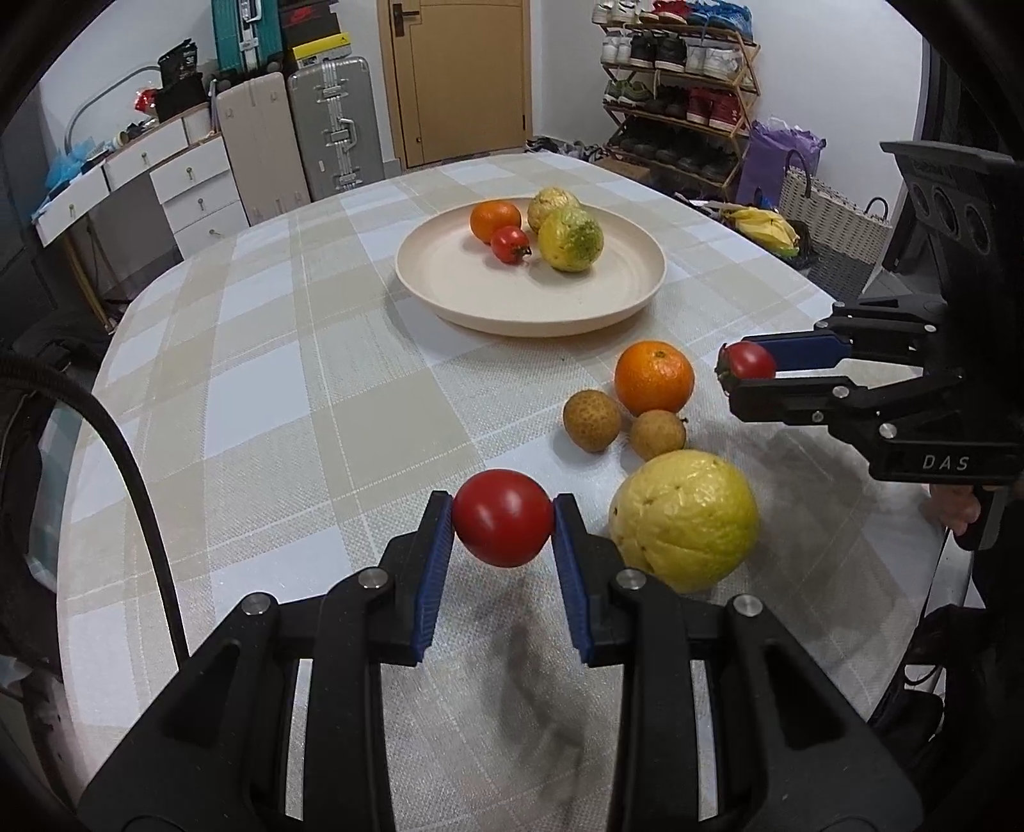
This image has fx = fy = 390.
1. How wide does the cherry tomato at (503, 515) measure?
about 0.031 m
2. The cream plate or the large yellow fruit at (684, 515): which one is farther away from the camera?
the cream plate
3. I want the one farther from the camera, the cherry tomato at (503, 515) or the green-yellow fruit at (570, 238).
the green-yellow fruit
